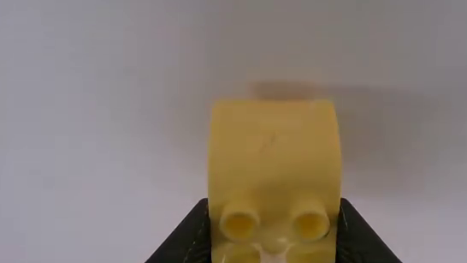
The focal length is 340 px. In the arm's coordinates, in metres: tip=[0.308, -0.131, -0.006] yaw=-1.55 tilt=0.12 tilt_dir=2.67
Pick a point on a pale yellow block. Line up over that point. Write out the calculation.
Pale yellow block: pixel (274, 150)
Where the gripper would land: (269, 218)
Offset right in the picture ≈ 0.002 m
Offset up in the picture ≈ 0.026 m
Picture right, in the arm's axes = (cos(yaw), sin(yaw)) = (cos(-1.55), sin(-1.55)) = (0.021, -1.000)
Picture up, in the arm's axes = (-sin(yaw), cos(yaw)) = (1.000, 0.021)
Move = offset right × picture right + offset up × picture up = 0.002 × (0.021, -1.000) + 0.026 × (1.000, 0.021) = (0.026, -0.001) m
Goal = tip + move = (0.308, -0.131) + (0.026, -0.001) = (0.334, -0.132) m
Distance to move = √(0.026² + (-0.001)²) = 0.026 m
Lined up before moving (within 0.02 m)? 0.026 ≥ 0.02, so no
